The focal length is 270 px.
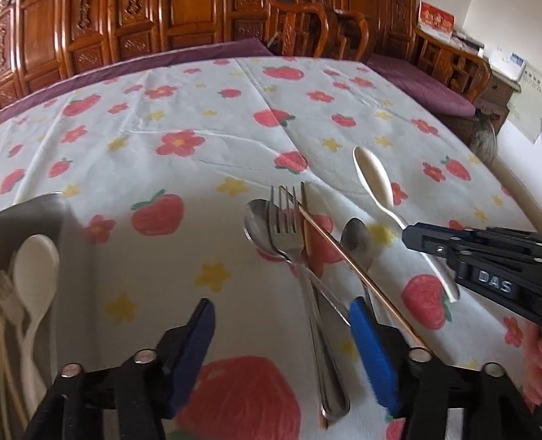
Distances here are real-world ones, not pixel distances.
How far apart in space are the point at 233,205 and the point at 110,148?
0.185m

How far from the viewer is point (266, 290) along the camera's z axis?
18.7 centimetres

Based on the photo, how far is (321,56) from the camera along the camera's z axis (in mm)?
632

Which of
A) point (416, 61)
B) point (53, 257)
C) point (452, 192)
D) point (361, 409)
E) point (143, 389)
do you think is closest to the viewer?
point (143, 389)

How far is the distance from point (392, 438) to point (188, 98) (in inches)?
17.90

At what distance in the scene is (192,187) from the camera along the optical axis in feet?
0.808

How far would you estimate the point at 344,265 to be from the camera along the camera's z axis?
0.205 m

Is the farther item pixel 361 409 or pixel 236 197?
pixel 236 197

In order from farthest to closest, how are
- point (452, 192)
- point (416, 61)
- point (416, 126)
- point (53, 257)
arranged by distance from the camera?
point (416, 61) → point (416, 126) → point (452, 192) → point (53, 257)

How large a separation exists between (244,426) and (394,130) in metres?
0.396

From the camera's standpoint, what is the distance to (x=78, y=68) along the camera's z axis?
0.809 m

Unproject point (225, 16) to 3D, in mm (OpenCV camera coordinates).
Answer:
(-201, -855, 889)

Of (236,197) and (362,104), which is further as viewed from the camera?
(362,104)

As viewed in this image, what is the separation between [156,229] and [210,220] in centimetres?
4.7

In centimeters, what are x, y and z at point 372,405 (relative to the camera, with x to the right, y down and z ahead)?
(6.4, 11.9, 13.6)

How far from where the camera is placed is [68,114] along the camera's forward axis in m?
0.346

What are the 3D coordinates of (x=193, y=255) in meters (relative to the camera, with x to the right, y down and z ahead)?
(-0.059, 0.026, 0.201)

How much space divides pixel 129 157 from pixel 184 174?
3.19 inches

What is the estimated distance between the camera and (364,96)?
430 millimetres

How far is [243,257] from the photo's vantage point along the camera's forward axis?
8.00 inches

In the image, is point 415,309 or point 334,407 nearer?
point 334,407

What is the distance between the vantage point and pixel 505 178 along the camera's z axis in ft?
4.000

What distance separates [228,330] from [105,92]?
0.476 metres
